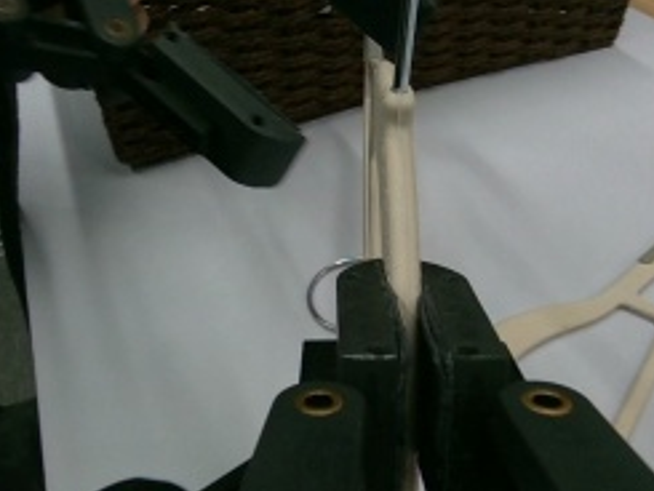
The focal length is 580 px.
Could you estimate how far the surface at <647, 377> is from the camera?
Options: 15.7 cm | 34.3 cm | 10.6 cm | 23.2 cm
23.2 cm
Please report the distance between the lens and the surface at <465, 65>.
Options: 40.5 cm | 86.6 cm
40.5 cm
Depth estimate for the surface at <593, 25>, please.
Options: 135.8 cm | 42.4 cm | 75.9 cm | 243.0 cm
42.4 cm
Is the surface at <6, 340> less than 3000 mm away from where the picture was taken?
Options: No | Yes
Yes
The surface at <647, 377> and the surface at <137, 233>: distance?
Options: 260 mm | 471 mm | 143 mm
260 mm
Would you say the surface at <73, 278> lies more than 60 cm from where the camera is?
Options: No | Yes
No
